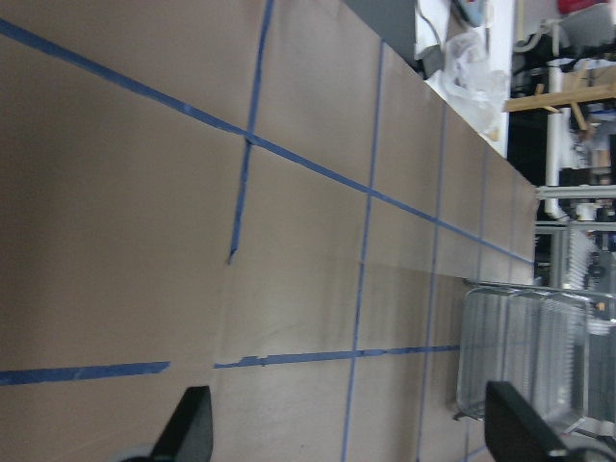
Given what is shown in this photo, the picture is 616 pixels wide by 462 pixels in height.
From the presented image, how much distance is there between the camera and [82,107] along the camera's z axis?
351 millimetres

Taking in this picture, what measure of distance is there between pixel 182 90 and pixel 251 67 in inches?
3.29

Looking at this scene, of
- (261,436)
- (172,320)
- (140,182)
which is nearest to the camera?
(140,182)

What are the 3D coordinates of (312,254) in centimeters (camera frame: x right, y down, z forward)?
(0.2, 2.5, 52.2)

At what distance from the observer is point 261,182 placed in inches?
18.41

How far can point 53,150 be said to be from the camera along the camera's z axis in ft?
1.11

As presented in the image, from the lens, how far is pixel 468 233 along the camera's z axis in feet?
2.53

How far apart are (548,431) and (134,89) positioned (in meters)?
0.38

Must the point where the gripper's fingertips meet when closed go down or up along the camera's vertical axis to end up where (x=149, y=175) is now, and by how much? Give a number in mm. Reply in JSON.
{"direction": "up", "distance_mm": 107}

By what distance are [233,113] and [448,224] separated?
424 mm

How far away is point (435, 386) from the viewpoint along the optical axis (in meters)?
0.72

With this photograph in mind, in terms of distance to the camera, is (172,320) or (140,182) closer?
(140,182)

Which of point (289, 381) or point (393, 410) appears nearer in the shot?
point (289, 381)

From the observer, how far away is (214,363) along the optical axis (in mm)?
443

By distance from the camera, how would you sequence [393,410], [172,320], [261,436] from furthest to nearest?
1. [393,410]
2. [261,436]
3. [172,320]

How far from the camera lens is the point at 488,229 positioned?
2.703 ft

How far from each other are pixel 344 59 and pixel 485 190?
41.3 centimetres

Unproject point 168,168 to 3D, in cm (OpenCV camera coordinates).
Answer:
(-12.7, -5.7, 40.0)

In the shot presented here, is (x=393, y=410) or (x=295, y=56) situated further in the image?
(x=393, y=410)

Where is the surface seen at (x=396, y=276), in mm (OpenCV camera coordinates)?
(120, 62, 630)

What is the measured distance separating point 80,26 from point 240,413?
38.5cm

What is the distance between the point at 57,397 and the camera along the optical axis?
0.35 metres

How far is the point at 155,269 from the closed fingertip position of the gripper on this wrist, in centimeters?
28.2

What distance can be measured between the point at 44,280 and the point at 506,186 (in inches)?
31.85

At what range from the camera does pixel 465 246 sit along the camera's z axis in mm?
764

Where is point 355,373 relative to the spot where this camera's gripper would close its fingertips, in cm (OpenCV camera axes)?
(4.6, 12.7, 42.4)

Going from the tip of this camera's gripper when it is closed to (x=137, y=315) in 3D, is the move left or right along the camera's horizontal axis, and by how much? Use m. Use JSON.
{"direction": "left", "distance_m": 0.164}
